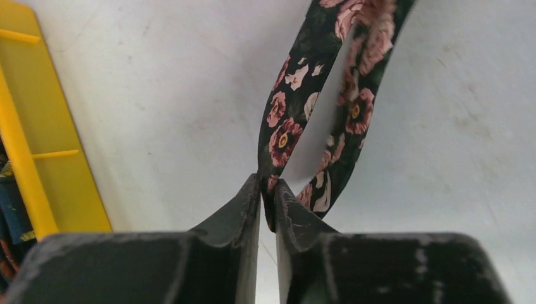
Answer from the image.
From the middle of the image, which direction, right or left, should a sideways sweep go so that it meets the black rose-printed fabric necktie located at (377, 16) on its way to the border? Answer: right
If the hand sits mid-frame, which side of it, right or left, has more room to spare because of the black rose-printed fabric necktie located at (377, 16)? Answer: left
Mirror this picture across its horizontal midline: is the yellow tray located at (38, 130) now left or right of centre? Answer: left
